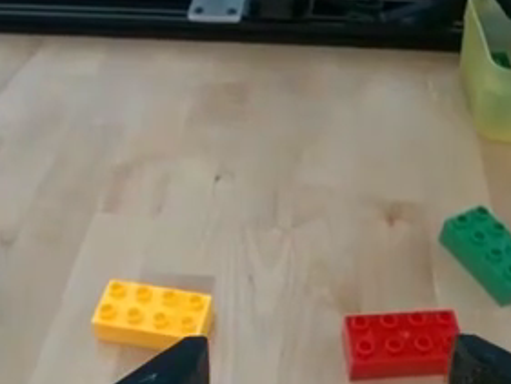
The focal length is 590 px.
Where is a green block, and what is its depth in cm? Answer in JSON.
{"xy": [477, 239], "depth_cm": 37.4}
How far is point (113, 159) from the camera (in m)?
0.453
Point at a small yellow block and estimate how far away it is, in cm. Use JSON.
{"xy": [150, 315], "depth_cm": 33.8}
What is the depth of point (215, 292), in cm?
37.2
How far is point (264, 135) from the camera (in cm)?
47.1
